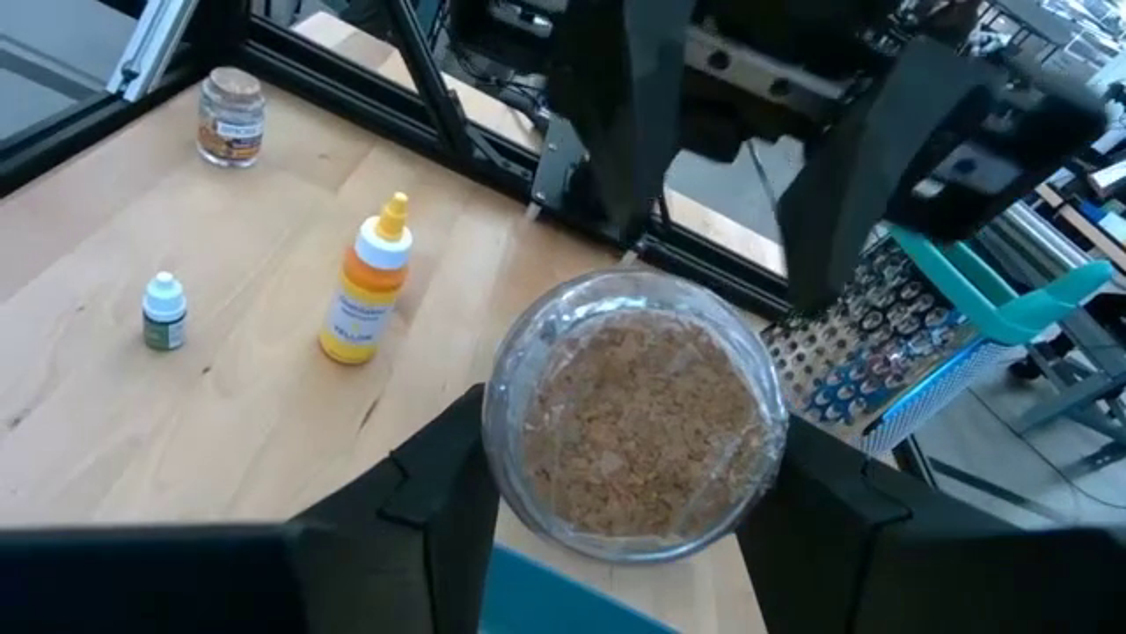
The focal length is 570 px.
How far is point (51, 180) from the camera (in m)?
0.344
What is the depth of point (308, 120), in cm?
50.0
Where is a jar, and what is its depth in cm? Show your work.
Position in the image: (233, 103)
Edges: (228, 166), (234, 70)
Span in the image = √((234 − 228)² + (166 − 70)²) = 96 px
Actual span ≈ 6.6 cm
Distance = focal length × actual span ÷ span in the image = 570 × 6.6 ÷ 96 = 39.2 cm
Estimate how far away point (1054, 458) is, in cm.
276.7
